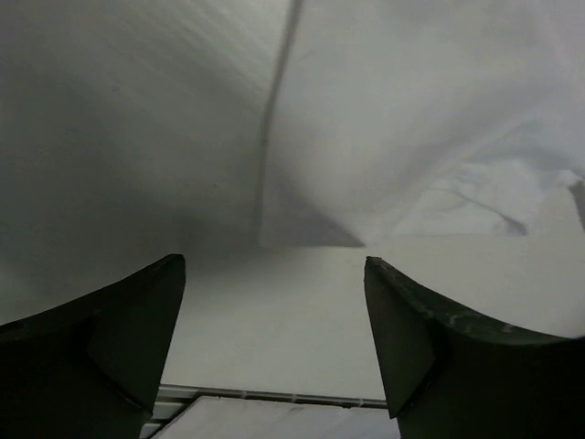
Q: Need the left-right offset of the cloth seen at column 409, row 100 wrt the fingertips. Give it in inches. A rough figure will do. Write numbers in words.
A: two inches to the right
